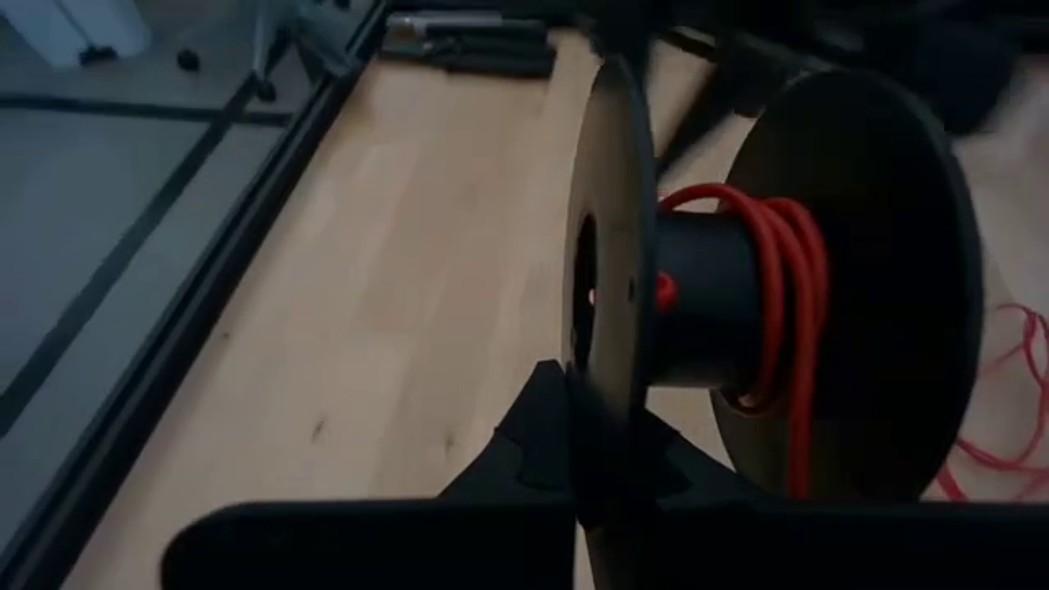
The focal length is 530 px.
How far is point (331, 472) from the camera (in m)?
0.268
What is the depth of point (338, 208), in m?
0.377
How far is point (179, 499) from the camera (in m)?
0.263
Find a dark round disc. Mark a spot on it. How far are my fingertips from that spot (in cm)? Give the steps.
Where the fingertips would meet: at (576, 392), depth: about 11.0 cm
Dark round disc: at (846, 146), depth: about 9.3 cm
Forward = object depth - fingertip depth = 9.3 - 11.0 = -1.7 cm
Right of the fingertips: about 4.6 cm
Down from the fingertips: about -4.6 cm
Straight-line distance = sqrt(forward^2 + right^2 + down^2) = sqrt((-1.7)^2 + 4.6^2 + (-4.6)^2) = 6.7 cm
